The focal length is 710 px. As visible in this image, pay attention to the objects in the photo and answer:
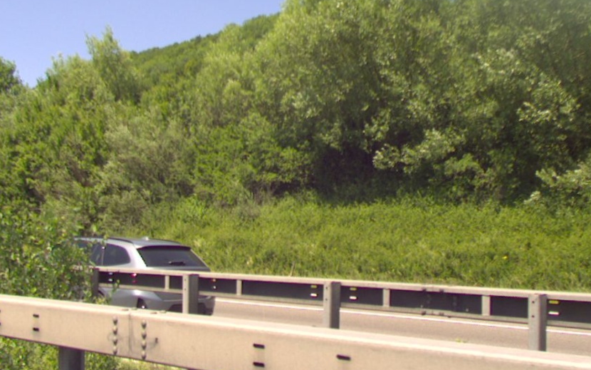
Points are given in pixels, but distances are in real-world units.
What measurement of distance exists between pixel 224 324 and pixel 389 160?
23010 millimetres

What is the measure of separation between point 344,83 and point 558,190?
340 inches

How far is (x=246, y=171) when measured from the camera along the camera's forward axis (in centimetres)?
3284

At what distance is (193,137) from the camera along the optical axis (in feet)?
121

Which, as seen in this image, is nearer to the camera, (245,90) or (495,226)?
(495,226)

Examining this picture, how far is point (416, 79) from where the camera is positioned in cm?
2820

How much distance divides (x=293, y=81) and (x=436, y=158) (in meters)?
8.67

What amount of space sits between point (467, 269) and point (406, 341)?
12599 millimetres

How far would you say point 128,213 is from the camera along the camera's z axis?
36.1 metres

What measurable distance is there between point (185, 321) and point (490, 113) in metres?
18.8

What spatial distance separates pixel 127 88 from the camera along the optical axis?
44416 millimetres

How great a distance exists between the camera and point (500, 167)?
25347 millimetres

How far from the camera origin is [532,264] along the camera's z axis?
22.7 m

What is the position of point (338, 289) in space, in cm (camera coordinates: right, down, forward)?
(28, 67, 472)

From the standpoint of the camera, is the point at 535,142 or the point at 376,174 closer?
the point at 535,142

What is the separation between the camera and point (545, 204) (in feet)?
80.4

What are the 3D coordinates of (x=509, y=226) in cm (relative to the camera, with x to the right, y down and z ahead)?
(714, 137, 2453)

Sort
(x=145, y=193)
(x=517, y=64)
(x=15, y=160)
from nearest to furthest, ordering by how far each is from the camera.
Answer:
(x=517, y=64)
(x=145, y=193)
(x=15, y=160)

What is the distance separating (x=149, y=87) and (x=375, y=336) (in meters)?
36.0

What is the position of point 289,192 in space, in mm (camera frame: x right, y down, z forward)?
(-334, 374, 33318)

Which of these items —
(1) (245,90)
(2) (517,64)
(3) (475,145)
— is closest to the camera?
(2) (517,64)

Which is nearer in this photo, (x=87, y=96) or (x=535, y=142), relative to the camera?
(x=535, y=142)

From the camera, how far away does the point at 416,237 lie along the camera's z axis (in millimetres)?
26282
